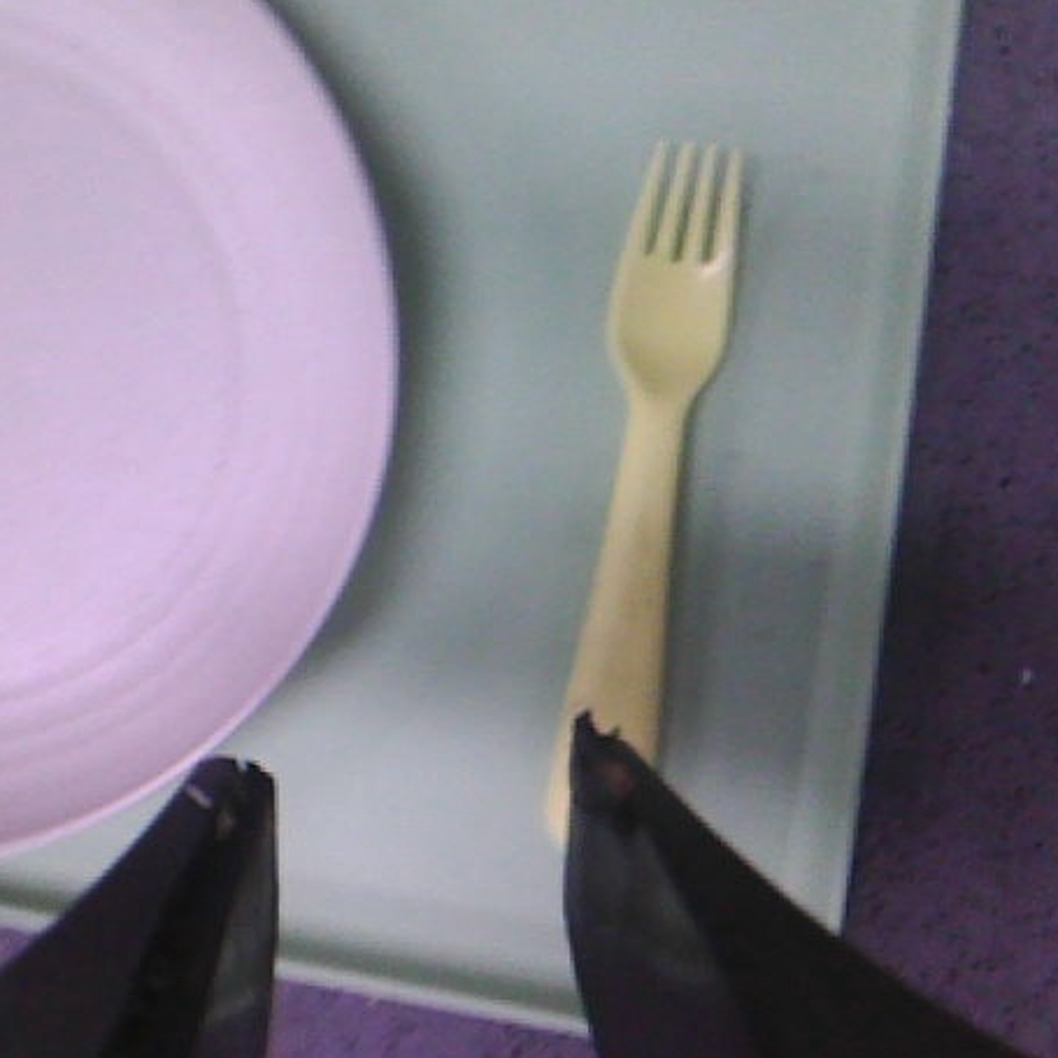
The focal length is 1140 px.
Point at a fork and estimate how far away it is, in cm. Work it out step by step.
Position in the image: (675, 268)
Edge pixels: (610, 728), (693, 145)
Apparent size = √((693 - 610)² + (728 - 145)²) = 589 px
Physical size ≈ 13.2 cm
Depth = focal length × physical size / apparent size = 1140 × 13.2 / 589 = 25.5 cm
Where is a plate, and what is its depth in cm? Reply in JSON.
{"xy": [31, 322], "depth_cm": 26.3}
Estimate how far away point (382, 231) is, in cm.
26.2
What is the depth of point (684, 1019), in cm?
7.7
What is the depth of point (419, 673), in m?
0.260
